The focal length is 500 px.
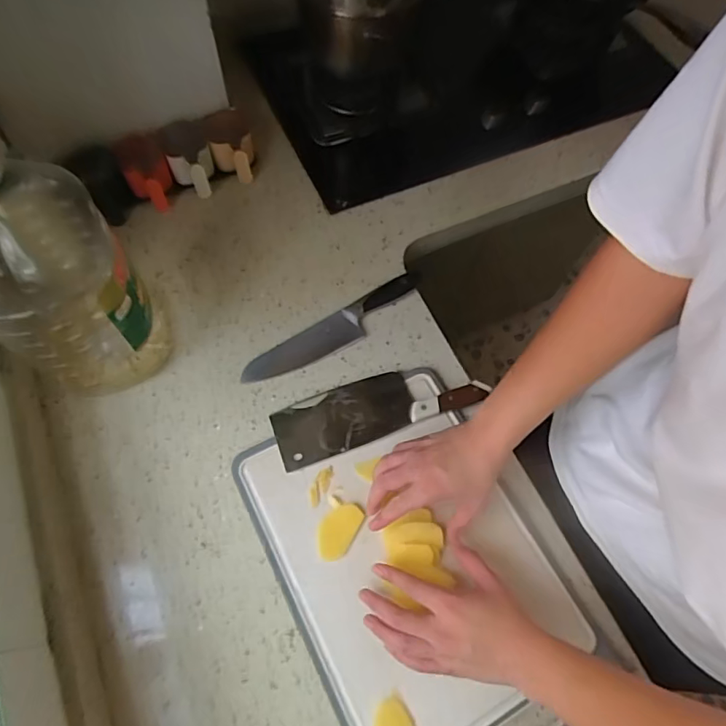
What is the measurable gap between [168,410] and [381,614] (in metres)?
0.358

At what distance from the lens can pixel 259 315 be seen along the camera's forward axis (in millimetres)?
710

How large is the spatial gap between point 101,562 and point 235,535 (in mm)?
146

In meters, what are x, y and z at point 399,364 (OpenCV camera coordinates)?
(0.049, 0.001, 0.686)

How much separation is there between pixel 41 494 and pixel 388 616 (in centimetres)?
41.5

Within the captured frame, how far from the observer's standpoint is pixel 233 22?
0.875m

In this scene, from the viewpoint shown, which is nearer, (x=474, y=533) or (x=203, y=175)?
(x=474, y=533)

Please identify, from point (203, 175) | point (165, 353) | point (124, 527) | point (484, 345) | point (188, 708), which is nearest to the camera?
point (188, 708)

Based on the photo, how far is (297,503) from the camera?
588 millimetres

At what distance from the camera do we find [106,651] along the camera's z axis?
523 mm

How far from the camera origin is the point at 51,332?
1.644 ft

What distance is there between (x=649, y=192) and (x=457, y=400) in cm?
34.3

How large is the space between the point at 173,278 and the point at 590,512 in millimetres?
625

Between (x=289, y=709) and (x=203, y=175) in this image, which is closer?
(x=289, y=709)

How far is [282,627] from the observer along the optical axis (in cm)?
54.8

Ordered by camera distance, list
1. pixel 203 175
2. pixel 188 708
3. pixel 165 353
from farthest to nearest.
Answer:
pixel 203 175, pixel 165 353, pixel 188 708

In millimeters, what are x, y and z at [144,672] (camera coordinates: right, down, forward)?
(-227, 322, 520)

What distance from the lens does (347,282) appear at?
73.8 cm

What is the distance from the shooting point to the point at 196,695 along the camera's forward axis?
51.4 cm

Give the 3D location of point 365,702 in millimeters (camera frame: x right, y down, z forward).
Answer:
(3, 347, 512)

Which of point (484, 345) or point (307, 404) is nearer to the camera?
point (307, 404)

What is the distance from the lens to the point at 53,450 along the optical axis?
1.990 ft

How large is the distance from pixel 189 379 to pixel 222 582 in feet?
0.845
